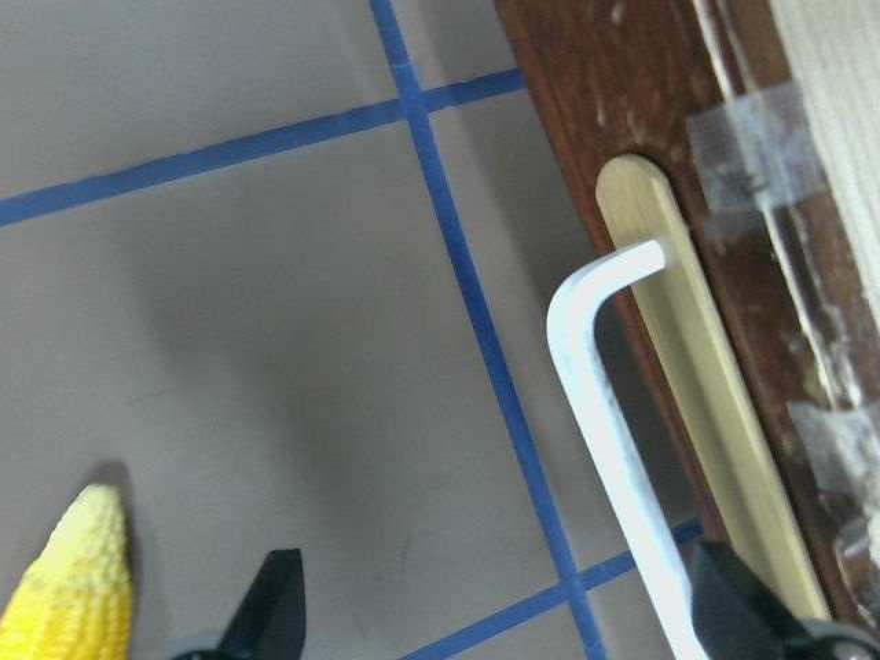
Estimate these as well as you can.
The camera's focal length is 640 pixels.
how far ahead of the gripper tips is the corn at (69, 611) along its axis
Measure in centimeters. 6.0 cm
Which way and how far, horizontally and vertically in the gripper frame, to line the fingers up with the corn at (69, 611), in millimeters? 146 mm to the left, 49 mm down
